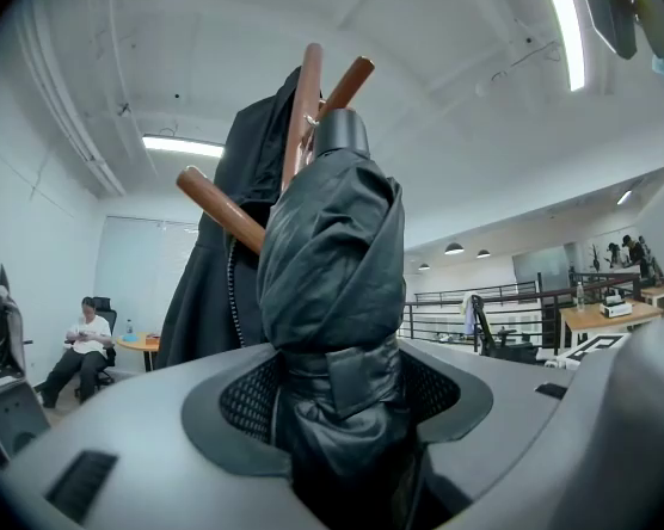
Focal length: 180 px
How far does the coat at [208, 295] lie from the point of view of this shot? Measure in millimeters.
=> 170 mm
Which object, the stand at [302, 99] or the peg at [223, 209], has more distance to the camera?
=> The stand
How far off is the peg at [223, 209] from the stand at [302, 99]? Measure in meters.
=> 0.177 m
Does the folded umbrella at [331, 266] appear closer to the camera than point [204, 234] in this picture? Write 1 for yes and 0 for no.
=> 1
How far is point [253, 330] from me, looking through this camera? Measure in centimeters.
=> 12.7 cm
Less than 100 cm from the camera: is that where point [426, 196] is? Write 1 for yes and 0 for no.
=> 0
